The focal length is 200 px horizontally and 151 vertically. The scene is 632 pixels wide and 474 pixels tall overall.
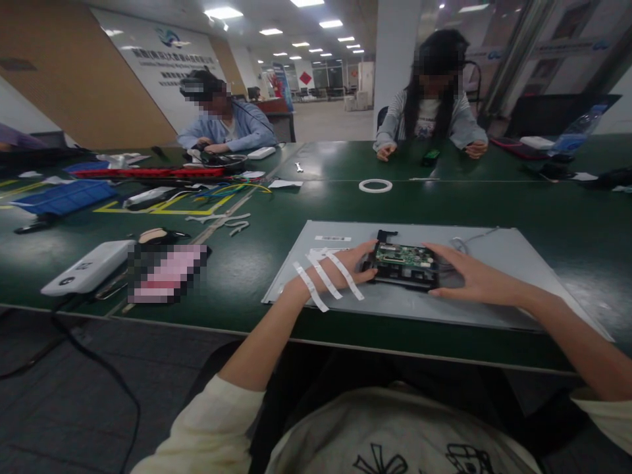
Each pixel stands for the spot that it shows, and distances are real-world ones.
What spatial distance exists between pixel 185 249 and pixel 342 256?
345 millimetres

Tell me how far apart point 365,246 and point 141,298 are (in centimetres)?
43.1

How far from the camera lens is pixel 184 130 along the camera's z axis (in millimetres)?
1405

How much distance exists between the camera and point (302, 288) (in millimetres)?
285

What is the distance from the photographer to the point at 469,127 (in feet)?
2.934

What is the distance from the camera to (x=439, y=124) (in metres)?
1.006

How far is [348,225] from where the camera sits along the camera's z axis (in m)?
0.463

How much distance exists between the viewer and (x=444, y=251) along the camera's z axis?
0.300m

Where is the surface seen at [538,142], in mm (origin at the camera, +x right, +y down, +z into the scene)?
(1008, -567, 782)

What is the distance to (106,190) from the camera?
838mm

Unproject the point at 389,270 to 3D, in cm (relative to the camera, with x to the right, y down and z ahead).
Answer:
(12.7, 7.6, 34.4)

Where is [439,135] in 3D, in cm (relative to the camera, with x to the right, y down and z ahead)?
(68.9, -75.7, 103.0)

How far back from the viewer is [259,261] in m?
0.986

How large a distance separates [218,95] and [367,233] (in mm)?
1528

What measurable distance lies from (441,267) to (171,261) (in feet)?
1.692

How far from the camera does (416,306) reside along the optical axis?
289mm

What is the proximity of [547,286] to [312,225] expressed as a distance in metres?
0.439

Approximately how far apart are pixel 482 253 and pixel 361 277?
24.5 centimetres

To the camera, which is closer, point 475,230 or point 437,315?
point 437,315
